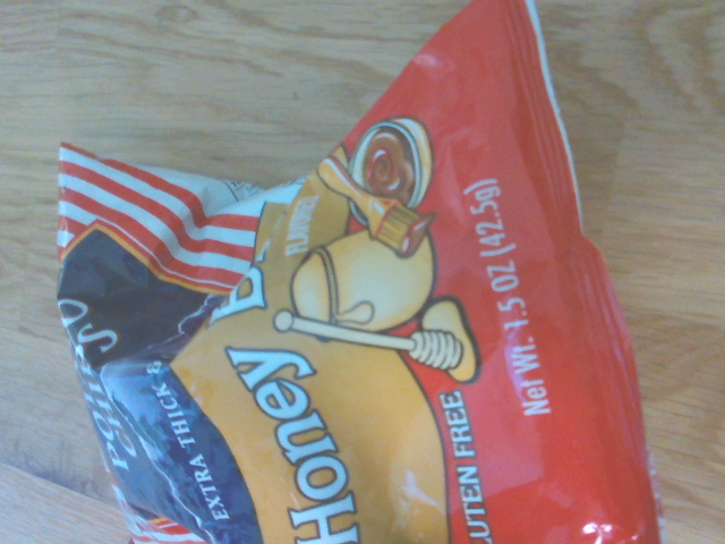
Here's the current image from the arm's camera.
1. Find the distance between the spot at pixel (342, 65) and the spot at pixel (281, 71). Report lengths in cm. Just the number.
2.1
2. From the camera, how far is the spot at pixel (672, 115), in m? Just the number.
0.171
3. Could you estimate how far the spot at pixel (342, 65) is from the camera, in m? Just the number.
0.205
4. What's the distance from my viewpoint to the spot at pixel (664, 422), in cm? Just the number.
17.2
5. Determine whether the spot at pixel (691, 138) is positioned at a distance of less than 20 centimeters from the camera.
yes
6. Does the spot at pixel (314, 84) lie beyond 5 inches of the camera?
yes
